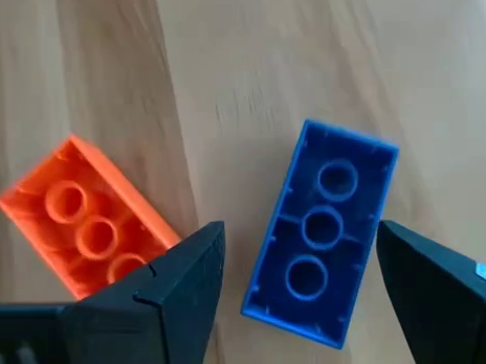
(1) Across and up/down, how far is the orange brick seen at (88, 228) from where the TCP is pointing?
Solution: Left by 70 millimetres / up by 2 millimetres
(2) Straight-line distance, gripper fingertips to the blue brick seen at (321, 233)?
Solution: Approximately 5 millimetres
